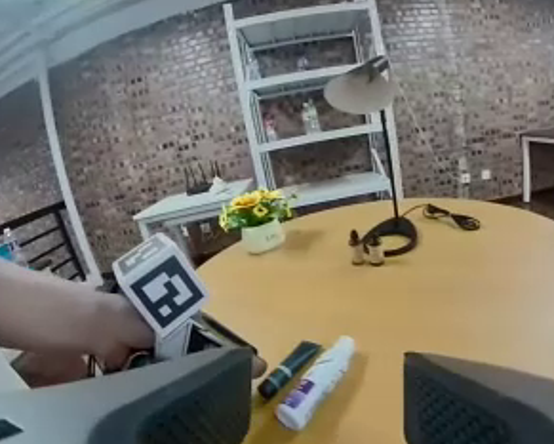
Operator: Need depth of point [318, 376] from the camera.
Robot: 1 foot
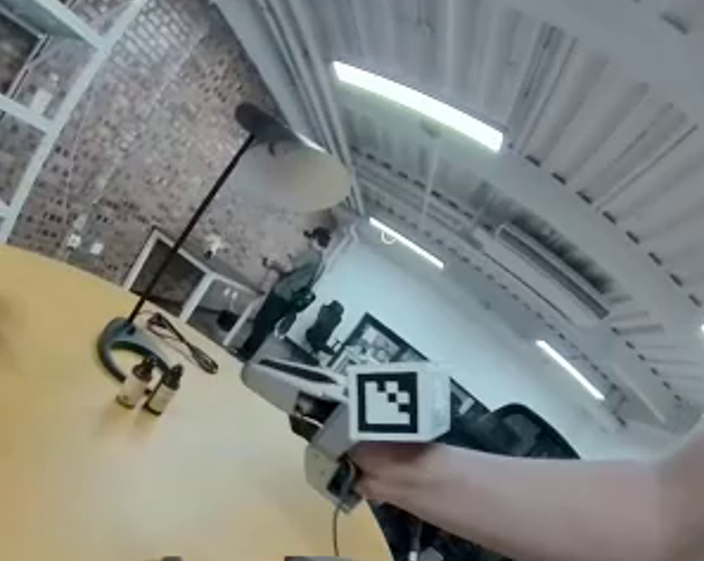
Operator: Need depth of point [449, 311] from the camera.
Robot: 18 feet
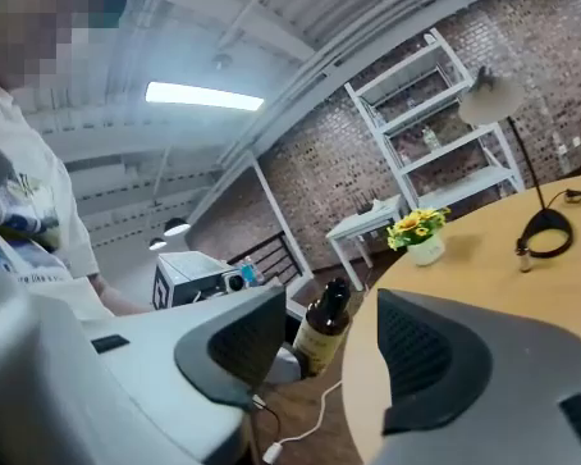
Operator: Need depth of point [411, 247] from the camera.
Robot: 2 feet
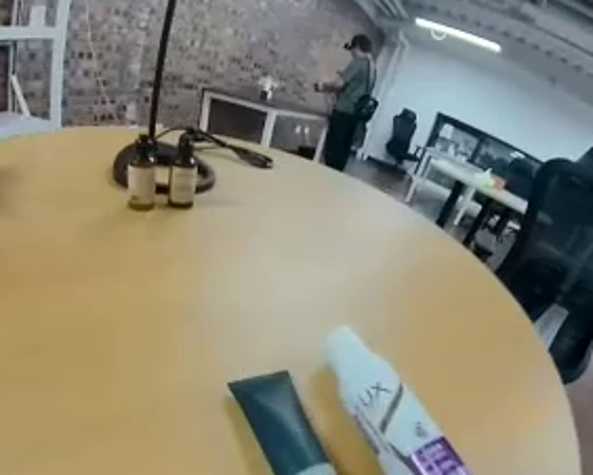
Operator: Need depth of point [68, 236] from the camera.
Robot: 1 foot
